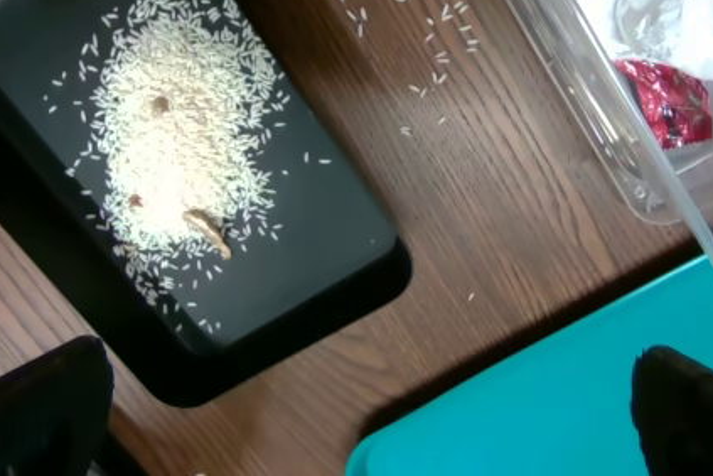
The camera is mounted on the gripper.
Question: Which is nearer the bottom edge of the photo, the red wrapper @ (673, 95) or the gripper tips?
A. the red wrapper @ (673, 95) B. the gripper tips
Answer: B

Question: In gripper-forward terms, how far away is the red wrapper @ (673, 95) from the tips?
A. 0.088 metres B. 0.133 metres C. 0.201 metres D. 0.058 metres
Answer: C

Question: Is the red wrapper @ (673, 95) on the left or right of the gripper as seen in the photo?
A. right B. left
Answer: A

